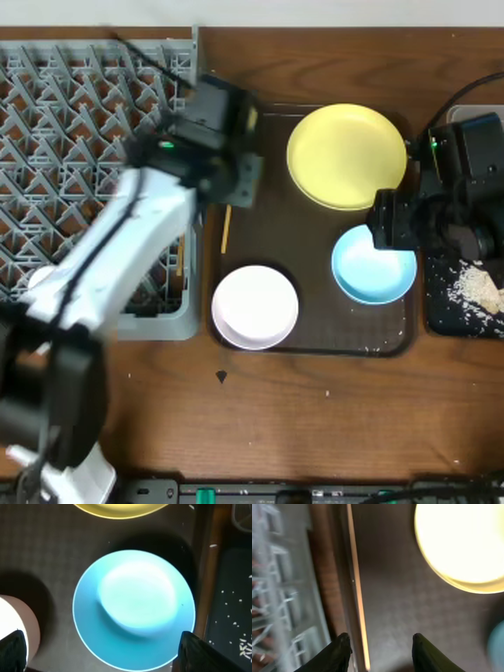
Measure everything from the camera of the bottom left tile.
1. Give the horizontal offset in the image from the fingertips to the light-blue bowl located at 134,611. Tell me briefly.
About 40 mm right.
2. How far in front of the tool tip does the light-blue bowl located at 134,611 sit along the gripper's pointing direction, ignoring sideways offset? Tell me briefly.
The light-blue bowl located at 134,611 is 146 mm ahead.
